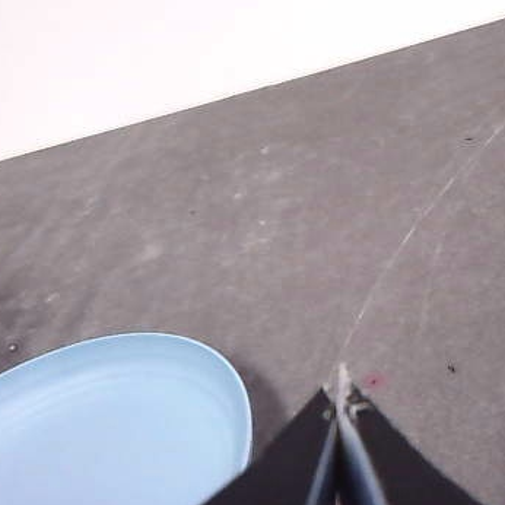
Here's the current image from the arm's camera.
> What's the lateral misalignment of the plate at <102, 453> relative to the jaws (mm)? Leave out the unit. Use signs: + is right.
-113
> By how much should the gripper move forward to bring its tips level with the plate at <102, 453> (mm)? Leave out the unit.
149
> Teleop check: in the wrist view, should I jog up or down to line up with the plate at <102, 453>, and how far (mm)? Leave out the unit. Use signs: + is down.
122
